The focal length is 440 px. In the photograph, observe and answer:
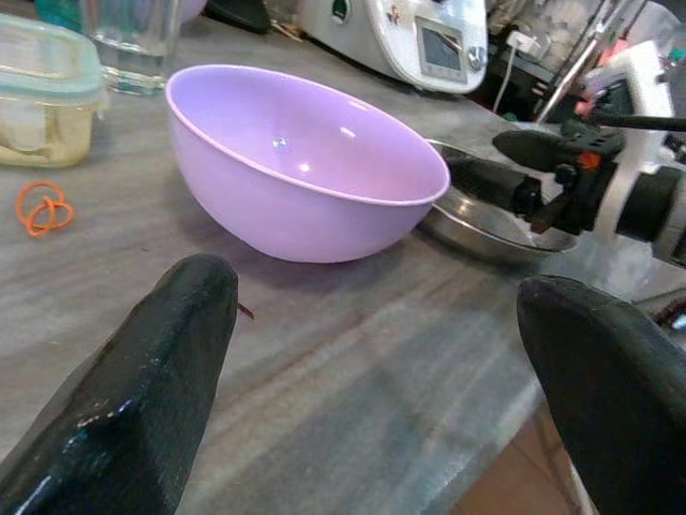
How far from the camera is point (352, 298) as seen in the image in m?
0.22

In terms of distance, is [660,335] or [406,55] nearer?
[660,335]

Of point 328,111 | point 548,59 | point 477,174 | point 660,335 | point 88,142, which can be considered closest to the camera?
point 660,335

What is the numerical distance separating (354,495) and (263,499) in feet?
0.10

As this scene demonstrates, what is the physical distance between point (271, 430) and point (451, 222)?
17.1 centimetres

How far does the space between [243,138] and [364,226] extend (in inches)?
4.52

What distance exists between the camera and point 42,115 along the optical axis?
0.637 ft

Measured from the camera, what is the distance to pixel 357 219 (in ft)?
0.60

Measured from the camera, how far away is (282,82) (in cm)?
26.4

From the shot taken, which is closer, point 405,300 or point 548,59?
point 405,300

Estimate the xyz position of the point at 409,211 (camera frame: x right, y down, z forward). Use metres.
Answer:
(0.028, -0.020, 0.196)

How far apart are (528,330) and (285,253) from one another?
5.32 inches

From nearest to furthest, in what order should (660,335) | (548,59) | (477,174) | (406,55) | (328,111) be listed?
1. (660,335)
2. (328,111)
3. (477,174)
4. (406,55)
5. (548,59)

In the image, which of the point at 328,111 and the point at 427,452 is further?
the point at 328,111

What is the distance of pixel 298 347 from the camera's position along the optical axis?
183 millimetres

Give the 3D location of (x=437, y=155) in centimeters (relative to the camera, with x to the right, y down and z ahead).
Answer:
(5.4, -6.0, 25.8)

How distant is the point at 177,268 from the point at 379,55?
24.13 inches

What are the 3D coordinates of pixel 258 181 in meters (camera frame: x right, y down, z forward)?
(-0.035, -0.029, 0.172)

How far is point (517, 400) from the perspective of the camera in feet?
0.66

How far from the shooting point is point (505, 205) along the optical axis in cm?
31.6

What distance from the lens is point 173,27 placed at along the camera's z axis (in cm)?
31.0

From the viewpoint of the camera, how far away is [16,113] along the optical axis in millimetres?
190

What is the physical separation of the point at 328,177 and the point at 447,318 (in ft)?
0.40
